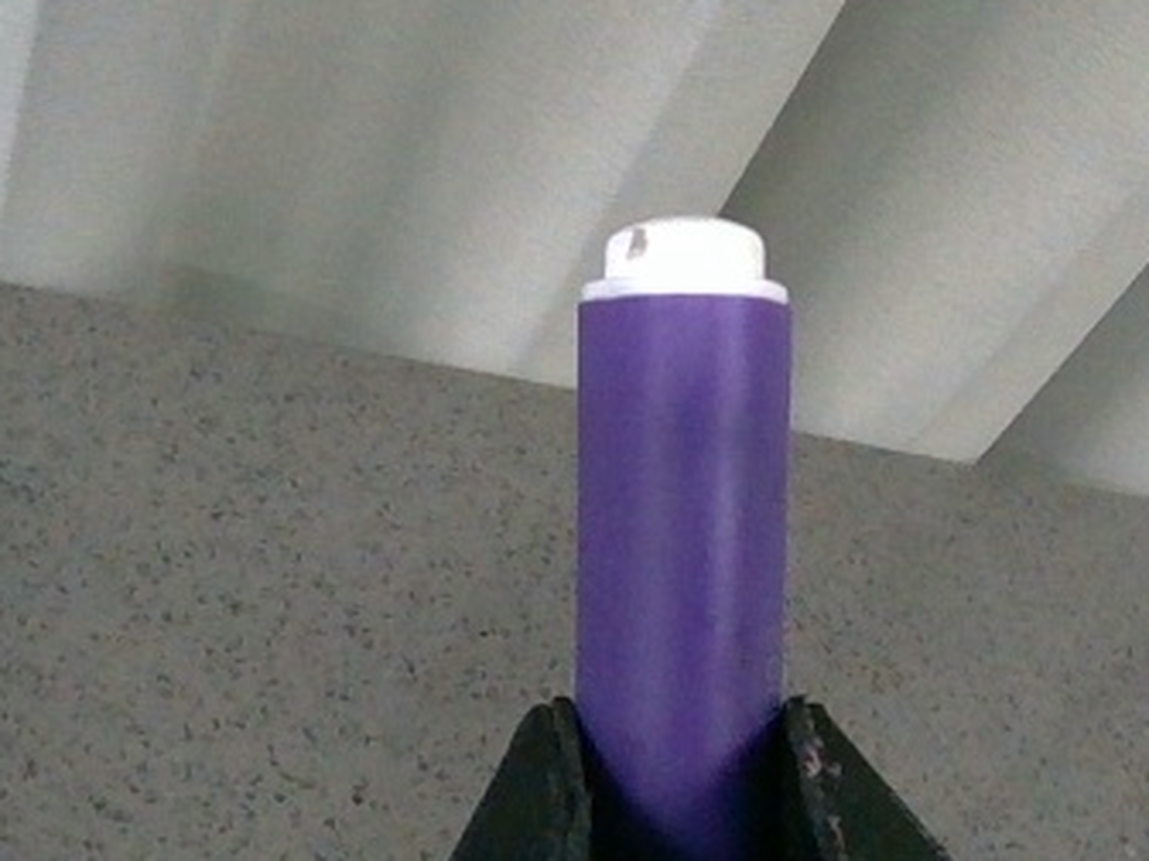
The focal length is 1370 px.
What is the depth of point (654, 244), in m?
0.094
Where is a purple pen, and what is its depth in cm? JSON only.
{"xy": [682, 333], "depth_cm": 9.1}
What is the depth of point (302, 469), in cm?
36.5
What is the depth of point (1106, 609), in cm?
48.7
